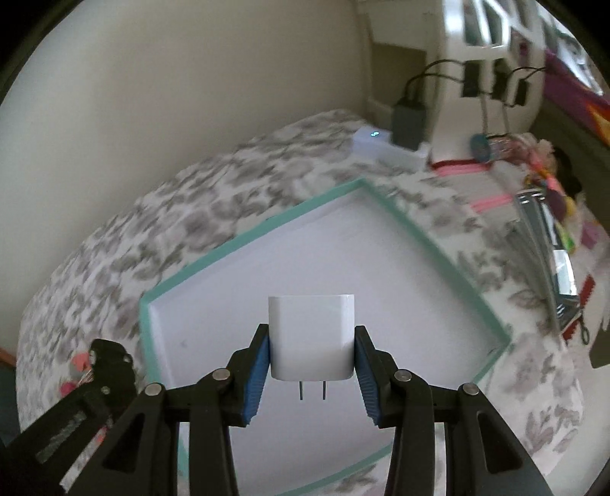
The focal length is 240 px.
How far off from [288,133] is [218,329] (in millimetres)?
373

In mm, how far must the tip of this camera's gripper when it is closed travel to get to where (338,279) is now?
101

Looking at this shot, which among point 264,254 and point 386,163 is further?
point 386,163

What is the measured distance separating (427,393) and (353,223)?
0.703ft

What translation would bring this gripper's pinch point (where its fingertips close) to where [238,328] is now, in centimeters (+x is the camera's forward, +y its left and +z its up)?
(8.2, 6.9, -2.0)

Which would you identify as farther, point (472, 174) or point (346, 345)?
point (472, 174)

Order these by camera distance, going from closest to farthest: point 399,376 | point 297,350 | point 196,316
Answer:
point 399,376 < point 297,350 < point 196,316

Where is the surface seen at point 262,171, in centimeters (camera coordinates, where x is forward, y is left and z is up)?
(33.8, 7.4, 15.1)

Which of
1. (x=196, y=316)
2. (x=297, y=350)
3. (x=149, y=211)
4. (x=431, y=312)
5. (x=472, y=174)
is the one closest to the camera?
(x=297, y=350)

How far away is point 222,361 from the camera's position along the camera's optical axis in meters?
0.197

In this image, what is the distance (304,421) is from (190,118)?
521 millimetres

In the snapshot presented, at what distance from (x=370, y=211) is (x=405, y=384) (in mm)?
222

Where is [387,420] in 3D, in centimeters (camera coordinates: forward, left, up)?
(6.1, -2.5, -4.8)

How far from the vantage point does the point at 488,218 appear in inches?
9.69

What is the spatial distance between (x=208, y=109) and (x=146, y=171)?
188mm

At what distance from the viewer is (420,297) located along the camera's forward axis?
0.658 feet

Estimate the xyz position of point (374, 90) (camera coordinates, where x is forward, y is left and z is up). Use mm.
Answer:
(422, -155, 421)

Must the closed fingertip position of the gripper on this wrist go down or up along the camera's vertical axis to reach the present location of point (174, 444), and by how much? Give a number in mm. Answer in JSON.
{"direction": "down", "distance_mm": 22}

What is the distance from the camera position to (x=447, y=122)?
25.6 cm

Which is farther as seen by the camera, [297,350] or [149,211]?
[149,211]

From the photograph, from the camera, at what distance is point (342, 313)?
0.104 meters

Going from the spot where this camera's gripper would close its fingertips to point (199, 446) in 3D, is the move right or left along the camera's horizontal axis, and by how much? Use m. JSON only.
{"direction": "left", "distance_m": 0.029}

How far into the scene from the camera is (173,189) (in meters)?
0.368

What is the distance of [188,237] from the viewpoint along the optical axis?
289 mm

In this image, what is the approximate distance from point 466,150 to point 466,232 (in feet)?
0.669

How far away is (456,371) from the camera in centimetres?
15.9

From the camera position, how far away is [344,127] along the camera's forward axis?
385 millimetres
